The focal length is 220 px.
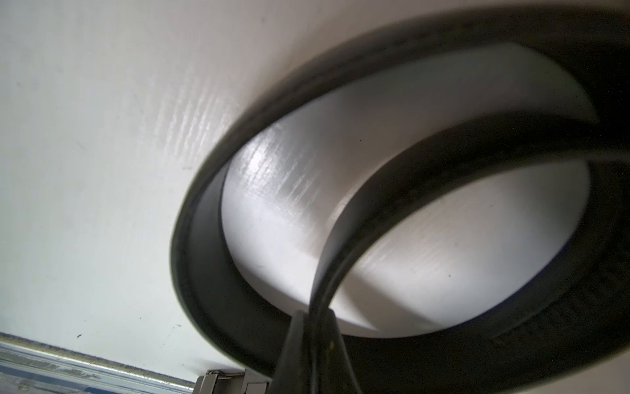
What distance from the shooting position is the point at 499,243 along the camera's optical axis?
0.103 metres

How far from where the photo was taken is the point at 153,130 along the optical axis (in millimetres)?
78

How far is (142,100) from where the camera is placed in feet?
0.237

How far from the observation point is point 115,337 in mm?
168

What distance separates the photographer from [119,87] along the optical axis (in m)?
0.070

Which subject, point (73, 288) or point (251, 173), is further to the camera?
point (73, 288)

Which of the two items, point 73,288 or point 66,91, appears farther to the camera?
point 73,288

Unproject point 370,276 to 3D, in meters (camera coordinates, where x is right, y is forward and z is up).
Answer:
(0.030, 0.119, -0.041)

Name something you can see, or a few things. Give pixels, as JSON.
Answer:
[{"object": "strap", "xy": [392, 178]}]

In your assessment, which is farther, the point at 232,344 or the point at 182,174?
the point at 232,344

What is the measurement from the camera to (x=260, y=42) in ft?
0.206

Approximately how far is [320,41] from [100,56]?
2.60 inches

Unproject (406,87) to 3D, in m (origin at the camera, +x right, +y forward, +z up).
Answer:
(0.029, 0.069, 0.032)

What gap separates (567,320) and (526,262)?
0.129 feet

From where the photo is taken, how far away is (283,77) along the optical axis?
0.222 ft

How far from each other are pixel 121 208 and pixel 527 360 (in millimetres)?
225

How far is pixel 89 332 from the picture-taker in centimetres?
16.4

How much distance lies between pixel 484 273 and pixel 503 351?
5.5 centimetres
